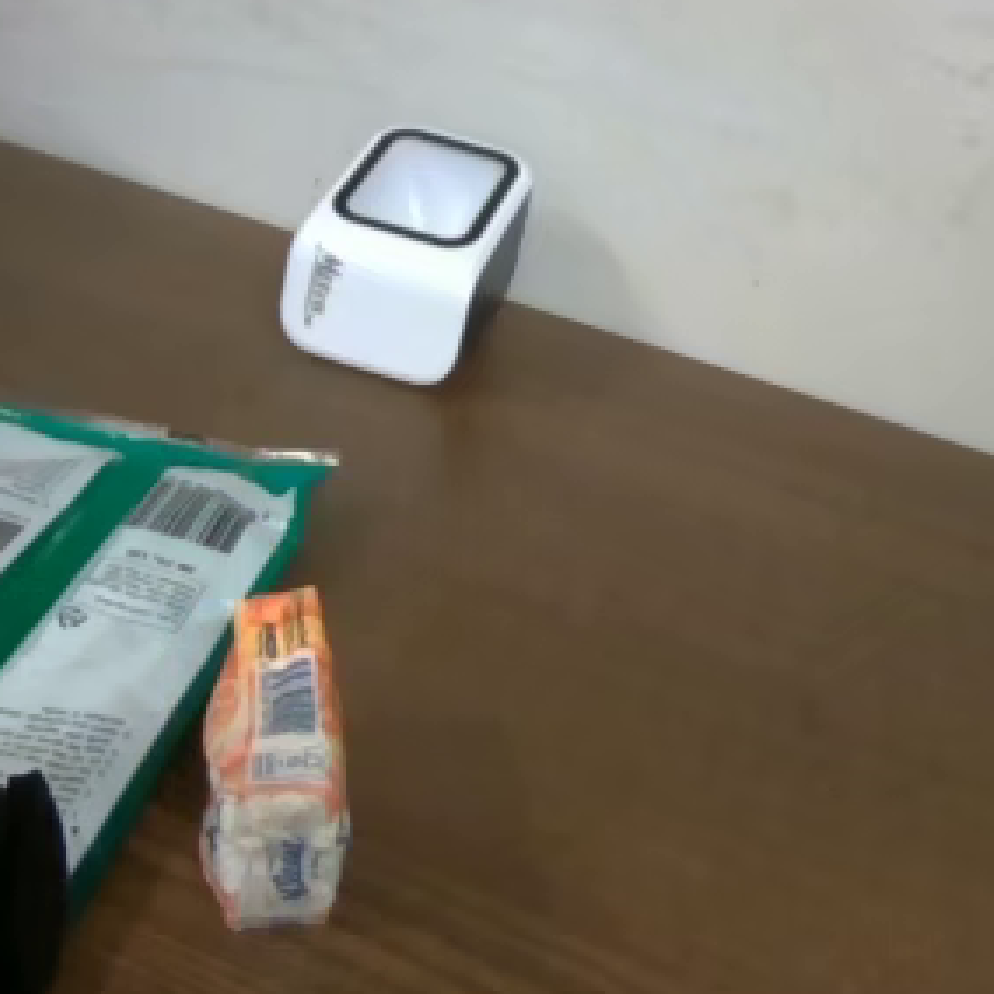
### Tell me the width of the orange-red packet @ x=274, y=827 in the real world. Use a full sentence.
The orange-red packet @ x=274, y=827 has a width of 3.1 centimetres.

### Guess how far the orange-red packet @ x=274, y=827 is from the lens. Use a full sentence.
From the lens, the orange-red packet @ x=274, y=827 is about 25.8 centimetres away.

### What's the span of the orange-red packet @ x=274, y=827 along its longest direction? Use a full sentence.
Taking its longest dimension, the orange-red packet @ x=274, y=827 measures about 8.2 centimetres.

